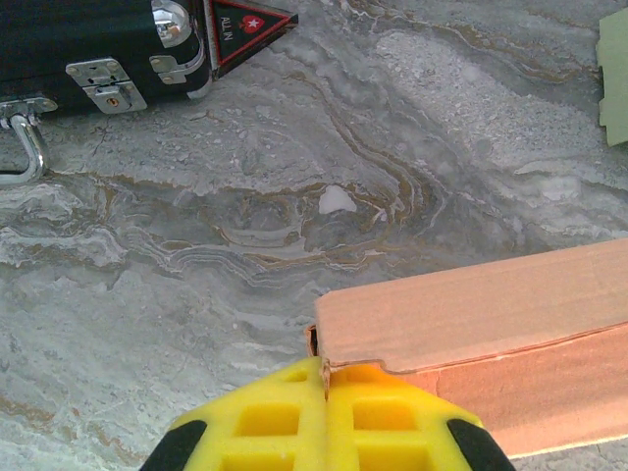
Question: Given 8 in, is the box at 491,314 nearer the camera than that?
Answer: Yes.

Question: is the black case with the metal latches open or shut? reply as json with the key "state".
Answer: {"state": "shut"}

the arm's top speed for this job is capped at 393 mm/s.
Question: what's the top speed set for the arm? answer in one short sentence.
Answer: the arm's top speed is 393 mm/s.

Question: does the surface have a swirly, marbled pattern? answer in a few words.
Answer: yes, swirly grey and brown

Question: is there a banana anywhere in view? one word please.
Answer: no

